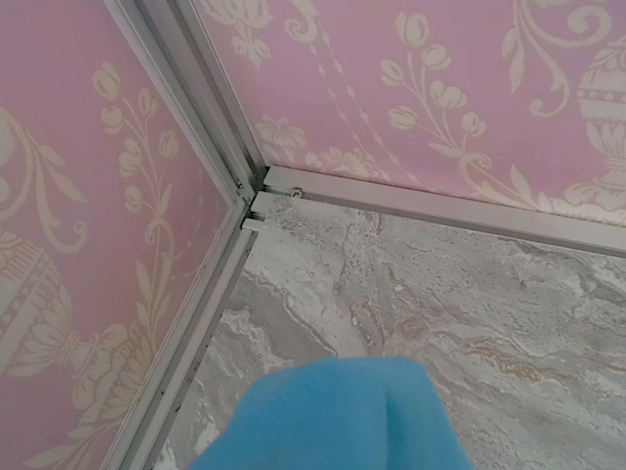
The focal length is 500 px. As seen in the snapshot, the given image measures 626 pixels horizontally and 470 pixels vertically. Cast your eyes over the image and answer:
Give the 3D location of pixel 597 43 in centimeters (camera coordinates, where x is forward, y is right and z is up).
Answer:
(27.7, 16.2, 10.1)

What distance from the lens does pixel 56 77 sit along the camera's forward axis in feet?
1.076

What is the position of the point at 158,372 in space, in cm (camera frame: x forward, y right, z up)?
(44.0, -13.0, -11.1)

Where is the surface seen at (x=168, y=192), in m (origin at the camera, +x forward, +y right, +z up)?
(0.439, -0.119, 0.032)

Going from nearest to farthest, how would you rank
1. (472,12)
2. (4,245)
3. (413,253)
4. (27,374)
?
(472,12) → (4,245) → (27,374) → (413,253)

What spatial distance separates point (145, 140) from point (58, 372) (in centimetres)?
16.9

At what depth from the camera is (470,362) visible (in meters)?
0.338

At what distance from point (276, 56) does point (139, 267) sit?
19.0cm

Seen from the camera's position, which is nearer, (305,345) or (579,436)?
(579,436)

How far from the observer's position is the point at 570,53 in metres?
0.288

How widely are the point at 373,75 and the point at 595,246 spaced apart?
20.4 centimetres

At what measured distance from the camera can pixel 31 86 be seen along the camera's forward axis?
315mm

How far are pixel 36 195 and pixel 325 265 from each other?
202mm

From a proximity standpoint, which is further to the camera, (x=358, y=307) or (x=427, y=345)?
(x=358, y=307)

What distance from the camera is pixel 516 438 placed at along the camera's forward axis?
30.6cm

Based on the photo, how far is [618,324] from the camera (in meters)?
0.326

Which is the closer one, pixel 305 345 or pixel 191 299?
pixel 305 345

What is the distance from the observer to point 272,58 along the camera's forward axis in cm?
39.3

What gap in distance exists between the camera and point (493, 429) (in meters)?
0.313

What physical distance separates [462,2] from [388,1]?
0.046m

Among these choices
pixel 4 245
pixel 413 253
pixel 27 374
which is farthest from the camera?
pixel 413 253

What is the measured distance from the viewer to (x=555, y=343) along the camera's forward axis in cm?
33.0

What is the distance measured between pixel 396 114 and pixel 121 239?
0.228 metres
